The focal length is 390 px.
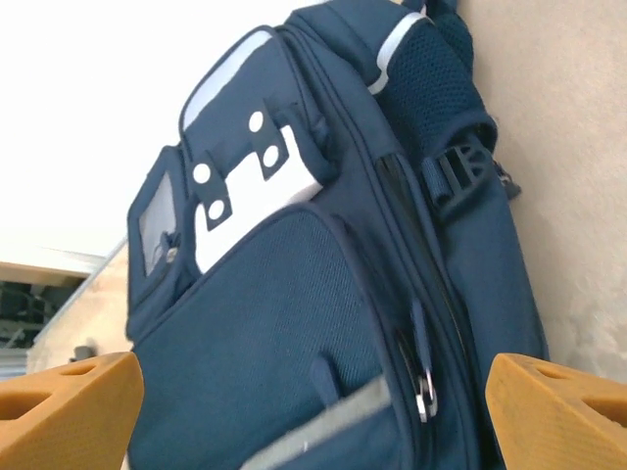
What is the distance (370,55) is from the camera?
23.7cm

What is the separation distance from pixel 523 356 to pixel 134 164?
0.574 meters

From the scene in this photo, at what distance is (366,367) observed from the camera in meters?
0.164

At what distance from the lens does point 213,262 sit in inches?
10.36

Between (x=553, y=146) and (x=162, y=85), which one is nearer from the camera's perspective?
(x=553, y=146)

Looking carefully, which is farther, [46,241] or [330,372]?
[46,241]

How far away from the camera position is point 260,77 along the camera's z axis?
285mm

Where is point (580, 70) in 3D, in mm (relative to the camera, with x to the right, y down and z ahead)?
(157, -95, 222)

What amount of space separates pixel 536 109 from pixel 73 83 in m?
0.461

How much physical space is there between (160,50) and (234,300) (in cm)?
34.1

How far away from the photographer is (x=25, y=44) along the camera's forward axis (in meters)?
0.386

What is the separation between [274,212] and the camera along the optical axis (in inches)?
8.24

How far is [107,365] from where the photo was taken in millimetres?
82

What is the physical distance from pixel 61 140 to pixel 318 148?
42.7 cm

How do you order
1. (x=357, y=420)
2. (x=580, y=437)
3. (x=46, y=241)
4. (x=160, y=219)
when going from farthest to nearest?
1. (x=46, y=241)
2. (x=160, y=219)
3. (x=357, y=420)
4. (x=580, y=437)

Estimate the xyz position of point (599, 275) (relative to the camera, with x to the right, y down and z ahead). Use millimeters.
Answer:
(147, 22, 195)

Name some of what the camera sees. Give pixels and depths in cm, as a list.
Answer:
- student bag (274, 323): 20.4 cm

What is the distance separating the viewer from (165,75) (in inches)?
17.99
